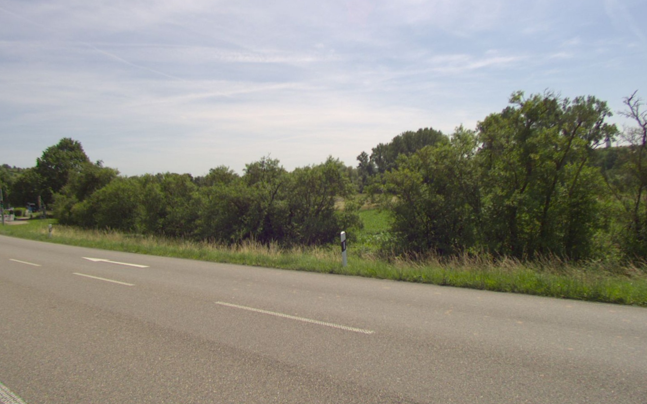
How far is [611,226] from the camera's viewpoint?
1549cm

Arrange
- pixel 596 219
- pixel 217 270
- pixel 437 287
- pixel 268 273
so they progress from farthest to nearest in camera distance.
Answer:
pixel 596 219, pixel 217 270, pixel 268 273, pixel 437 287

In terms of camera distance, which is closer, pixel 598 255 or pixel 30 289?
pixel 30 289

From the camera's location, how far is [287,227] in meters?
24.3

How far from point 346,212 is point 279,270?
12.3 metres

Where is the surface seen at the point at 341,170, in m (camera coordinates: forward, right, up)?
(22.29, 0.84, 1.51)

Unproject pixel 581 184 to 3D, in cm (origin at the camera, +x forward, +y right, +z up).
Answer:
(1565, 855, 57)

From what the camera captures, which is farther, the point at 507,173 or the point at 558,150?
the point at 507,173

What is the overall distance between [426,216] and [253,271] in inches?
378

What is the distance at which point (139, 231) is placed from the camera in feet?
124

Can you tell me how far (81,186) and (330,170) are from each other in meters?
35.2

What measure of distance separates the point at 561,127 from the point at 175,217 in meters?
23.3

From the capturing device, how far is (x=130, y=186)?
4091cm

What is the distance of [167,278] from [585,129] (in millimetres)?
13408

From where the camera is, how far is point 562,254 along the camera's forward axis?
49.1 ft

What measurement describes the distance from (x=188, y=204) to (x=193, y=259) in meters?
15.3

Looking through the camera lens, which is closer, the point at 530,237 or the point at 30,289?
the point at 30,289

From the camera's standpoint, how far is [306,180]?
22.1 metres

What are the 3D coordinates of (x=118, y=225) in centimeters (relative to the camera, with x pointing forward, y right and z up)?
(3904, -1840, -202)

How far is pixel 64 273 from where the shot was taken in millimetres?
11435

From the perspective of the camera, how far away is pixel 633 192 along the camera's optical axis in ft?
46.9

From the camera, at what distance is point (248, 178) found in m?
27.4

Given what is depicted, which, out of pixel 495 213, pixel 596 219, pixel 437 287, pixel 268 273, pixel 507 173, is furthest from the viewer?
pixel 495 213
